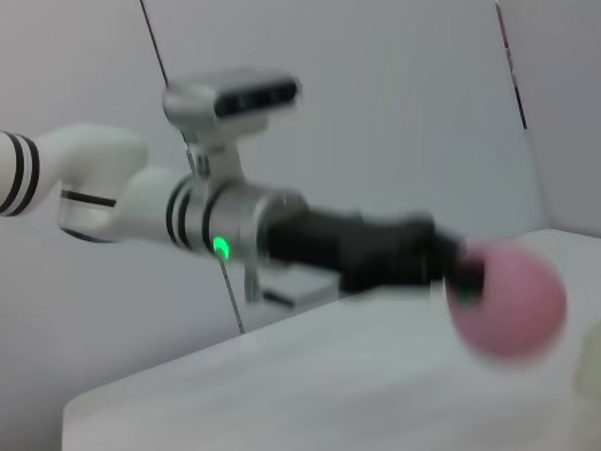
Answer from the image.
The segment joining the surface at [348, 330] and the surface at [58, 101] has a length of 37.6 cm.
The surface at [447, 35] and the surface at [109, 47] are 37.6 cm apart.
Of the surface at [572, 299] and the surface at [447, 35], the one sitting further away is the surface at [447, 35].
The camera sees the surface at [109, 47] at a depth of 84.5 cm.
The distance from the camera to the surface at [58, 101] is 84.3 cm.
distance from the surface at [572, 299] to the surface at [185, 408] is roughly 36.3 cm
Along the camera's viewing axis, the surface at [570, 262] is 84.0 cm out.
Along the camera's viewing axis, the surface at [185, 408] is 74.4 cm out.
